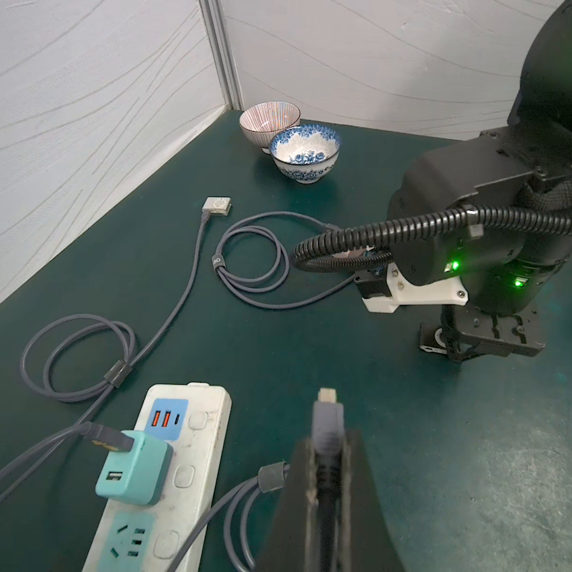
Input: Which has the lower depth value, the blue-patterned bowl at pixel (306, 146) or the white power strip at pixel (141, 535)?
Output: Comparing the blue-patterned bowl at pixel (306, 146) with the white power strip at pixel (141, 535), the nearer to the camera is the white power strip.
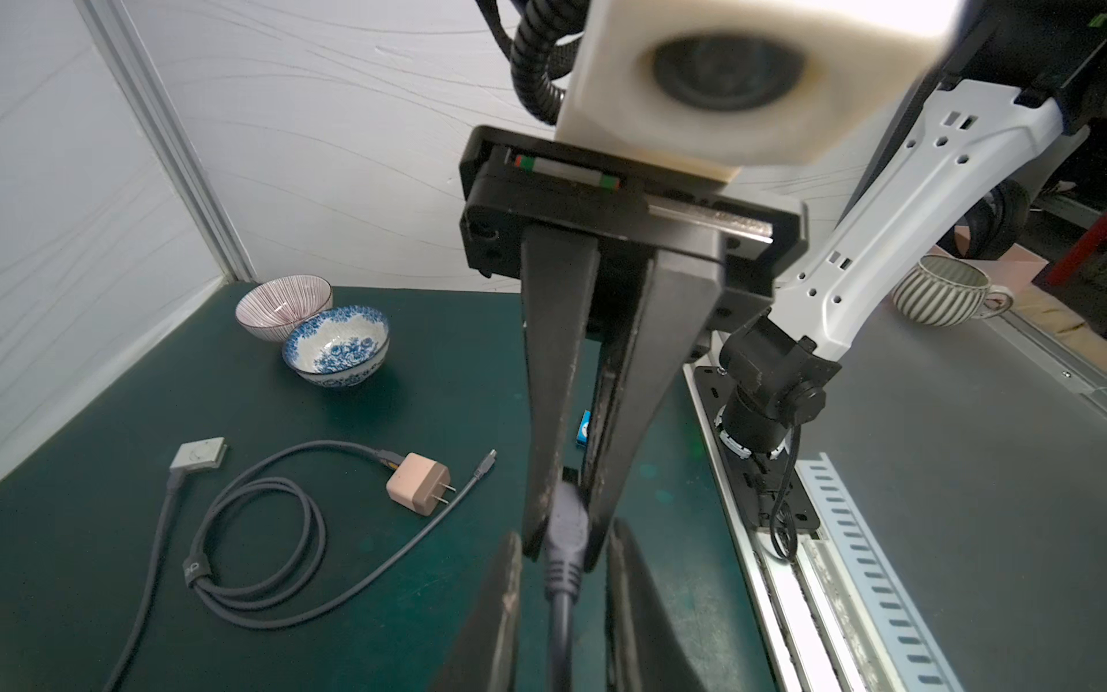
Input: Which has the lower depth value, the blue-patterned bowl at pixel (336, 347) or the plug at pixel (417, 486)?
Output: Comparing the blue-patterned bowl at pixel (336, 347) with the plug at pixel (417, 486), the nearer to the camera is the plug.
